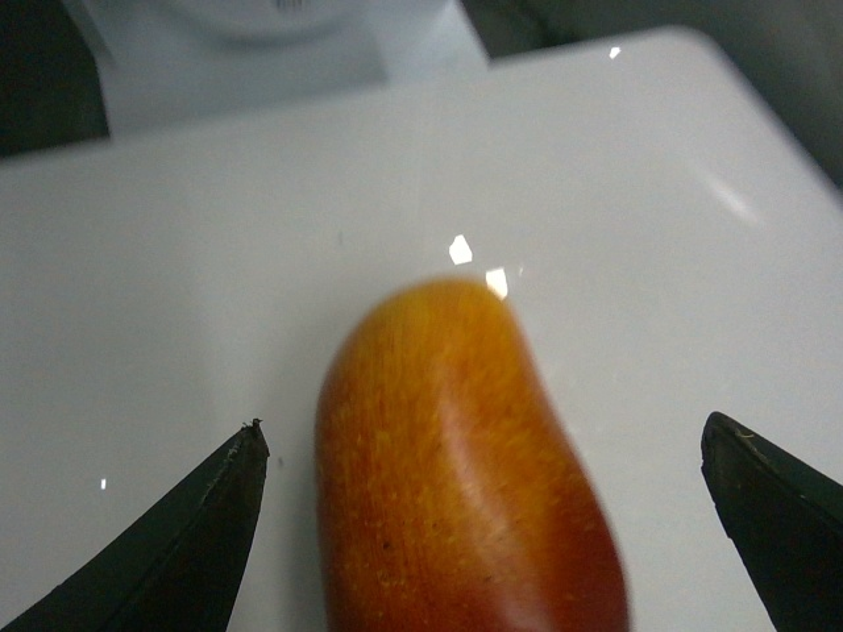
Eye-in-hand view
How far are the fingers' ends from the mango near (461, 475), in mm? 6
